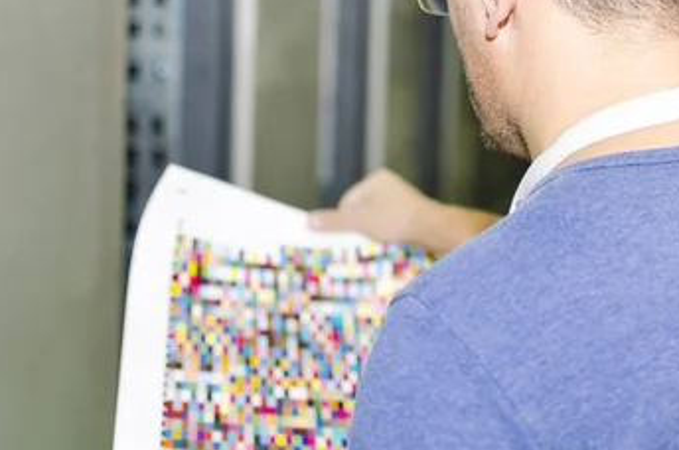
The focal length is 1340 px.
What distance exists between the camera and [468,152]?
412 cm

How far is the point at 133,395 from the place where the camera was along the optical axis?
3.62ft

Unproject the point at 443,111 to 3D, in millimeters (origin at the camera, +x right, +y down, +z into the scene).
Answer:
(252, -275, 3235)

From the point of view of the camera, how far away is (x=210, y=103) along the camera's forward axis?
1.74 meters

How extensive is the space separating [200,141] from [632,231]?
105 cm

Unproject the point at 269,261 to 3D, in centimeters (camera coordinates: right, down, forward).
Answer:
(-7, 3, 126)

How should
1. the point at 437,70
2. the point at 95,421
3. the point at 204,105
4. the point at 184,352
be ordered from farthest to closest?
1. the point at 437,70
2. the point at 204,105
3. the point at 95,421
4. the point at 184,352

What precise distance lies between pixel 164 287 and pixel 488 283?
463 mm

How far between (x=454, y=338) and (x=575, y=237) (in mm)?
95

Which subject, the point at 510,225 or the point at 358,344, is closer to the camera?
the point at 510,225

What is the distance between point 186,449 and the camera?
109 centimetres

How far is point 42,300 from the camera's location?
49.9 inches

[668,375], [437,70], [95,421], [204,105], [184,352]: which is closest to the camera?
[668,375]

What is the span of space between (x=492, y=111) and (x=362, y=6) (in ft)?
5.06

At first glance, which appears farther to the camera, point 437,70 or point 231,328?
point 437,70

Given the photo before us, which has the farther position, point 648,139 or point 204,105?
point 204,105

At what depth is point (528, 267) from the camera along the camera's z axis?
30.7 inches

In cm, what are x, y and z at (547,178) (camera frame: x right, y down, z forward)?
(13, -3, 85)

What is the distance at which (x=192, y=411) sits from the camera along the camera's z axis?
112cm

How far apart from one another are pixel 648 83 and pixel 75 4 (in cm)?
65

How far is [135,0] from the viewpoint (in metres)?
1.75

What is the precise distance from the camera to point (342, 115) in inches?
97.9

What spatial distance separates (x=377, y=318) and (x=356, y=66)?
4.21ft
